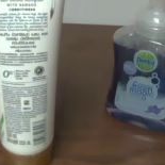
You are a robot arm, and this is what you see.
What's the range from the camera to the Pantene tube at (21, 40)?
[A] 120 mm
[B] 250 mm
[B]
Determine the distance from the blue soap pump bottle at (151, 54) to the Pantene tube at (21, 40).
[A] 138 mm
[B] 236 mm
[A]
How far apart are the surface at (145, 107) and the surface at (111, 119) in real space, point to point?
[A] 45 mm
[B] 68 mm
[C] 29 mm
[A]
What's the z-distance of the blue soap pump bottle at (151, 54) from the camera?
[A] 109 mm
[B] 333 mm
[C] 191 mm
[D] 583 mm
[B]
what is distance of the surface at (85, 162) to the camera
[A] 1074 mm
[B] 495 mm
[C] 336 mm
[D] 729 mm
[C]
